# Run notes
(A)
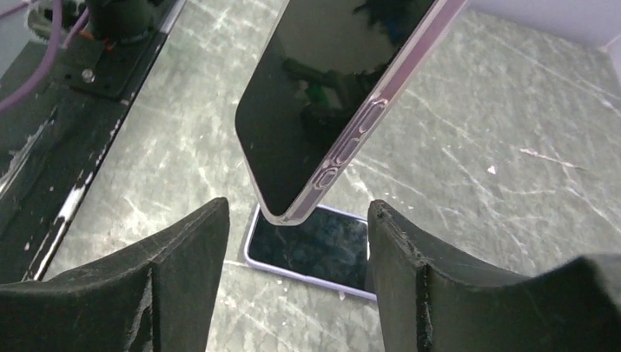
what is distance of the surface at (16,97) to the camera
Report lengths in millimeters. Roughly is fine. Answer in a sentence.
Its depth is about 320 millimetres.
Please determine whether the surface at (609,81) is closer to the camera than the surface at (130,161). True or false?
False
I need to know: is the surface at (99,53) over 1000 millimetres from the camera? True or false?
False
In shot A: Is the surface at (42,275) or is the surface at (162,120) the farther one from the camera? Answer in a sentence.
My answer is the surface at (162,120).
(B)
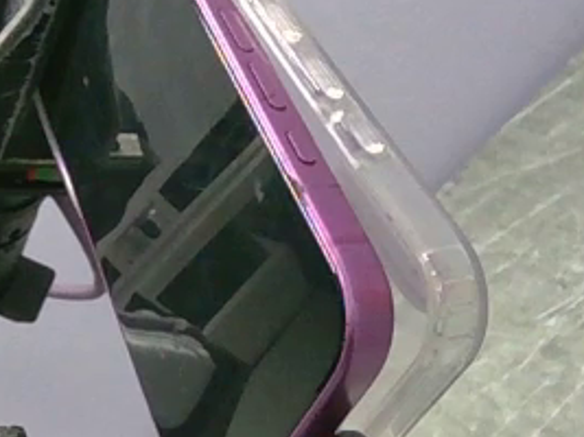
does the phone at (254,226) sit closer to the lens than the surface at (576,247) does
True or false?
True
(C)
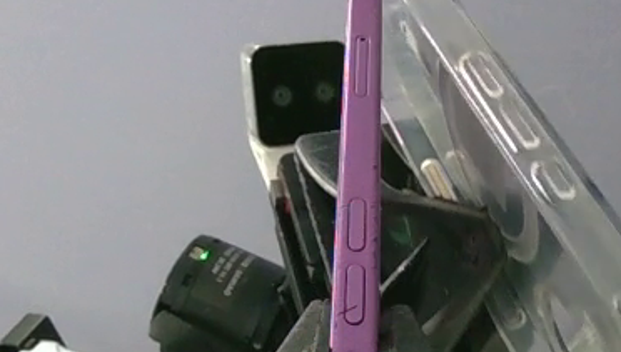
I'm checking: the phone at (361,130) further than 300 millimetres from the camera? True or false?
False
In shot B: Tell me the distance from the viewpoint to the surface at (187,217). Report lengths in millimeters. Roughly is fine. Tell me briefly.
Around 167 millimetres.
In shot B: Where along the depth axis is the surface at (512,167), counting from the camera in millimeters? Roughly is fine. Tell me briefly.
About 673 millimetres.
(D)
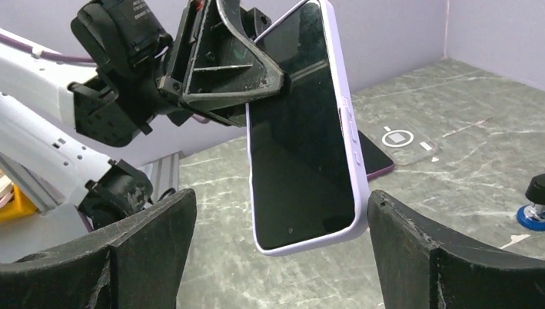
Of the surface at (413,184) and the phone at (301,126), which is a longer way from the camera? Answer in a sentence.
The surface at (413,184) is the more distant one.
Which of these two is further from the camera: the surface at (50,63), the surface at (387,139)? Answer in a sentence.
The surface at (387,139) sits farther back.
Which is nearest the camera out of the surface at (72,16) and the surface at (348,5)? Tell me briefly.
Should be the surface at (72,16).
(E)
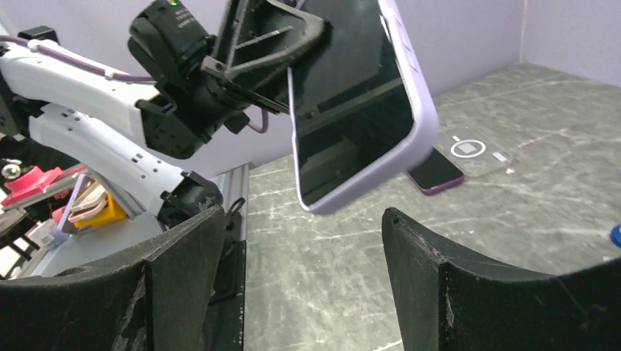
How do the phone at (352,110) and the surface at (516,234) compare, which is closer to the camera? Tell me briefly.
Going with the phone at (352,110).
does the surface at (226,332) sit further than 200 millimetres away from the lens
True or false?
True
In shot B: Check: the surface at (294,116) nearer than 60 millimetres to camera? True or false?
False
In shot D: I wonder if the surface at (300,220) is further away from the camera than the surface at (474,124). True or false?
False
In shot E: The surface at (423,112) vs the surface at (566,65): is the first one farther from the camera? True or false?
False
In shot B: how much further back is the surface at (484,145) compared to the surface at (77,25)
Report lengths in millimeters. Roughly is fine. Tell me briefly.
About 516 millimetres.
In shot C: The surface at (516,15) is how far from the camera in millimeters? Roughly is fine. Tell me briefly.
About 713 millimetres.
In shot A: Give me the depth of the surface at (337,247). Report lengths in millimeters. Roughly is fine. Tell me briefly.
Approximately 370 millimetres.
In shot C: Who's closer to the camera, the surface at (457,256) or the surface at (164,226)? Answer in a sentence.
The surface at (457,256) is the nearer one.
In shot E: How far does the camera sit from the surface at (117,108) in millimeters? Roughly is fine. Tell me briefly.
About 347 millimetres from the camera.
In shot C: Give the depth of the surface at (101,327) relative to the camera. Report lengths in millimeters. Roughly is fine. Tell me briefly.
Roughly 802 millimetres.
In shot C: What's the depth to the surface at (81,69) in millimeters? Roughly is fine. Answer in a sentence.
The camera is 771 millimetres from the surface at (81,69).
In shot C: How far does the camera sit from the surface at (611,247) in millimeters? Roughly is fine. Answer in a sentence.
The camera is 112 millimetres from the surface at (611,247).
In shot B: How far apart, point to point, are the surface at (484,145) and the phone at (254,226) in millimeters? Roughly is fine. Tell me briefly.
596 millimetres or so.
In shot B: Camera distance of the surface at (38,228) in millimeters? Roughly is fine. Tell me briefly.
Looks like 712 millimetres.
